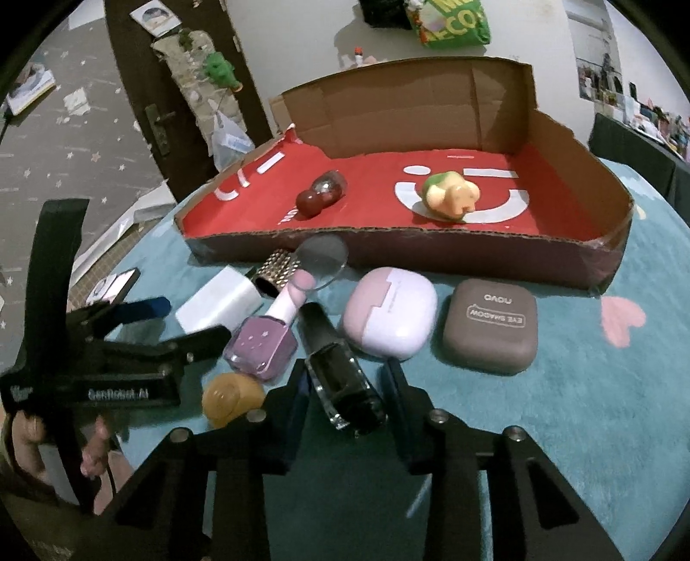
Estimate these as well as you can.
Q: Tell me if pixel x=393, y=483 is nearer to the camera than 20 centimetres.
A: yep
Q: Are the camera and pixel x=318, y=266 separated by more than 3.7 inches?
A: yep
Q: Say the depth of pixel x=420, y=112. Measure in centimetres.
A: roughly 28.1 centimetres
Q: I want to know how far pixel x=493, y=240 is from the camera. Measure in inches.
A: roughly 4.5 inches
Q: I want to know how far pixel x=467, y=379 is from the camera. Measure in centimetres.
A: roughly 11.2 centimetres
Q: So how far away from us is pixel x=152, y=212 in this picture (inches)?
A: roughly 30.9 inches
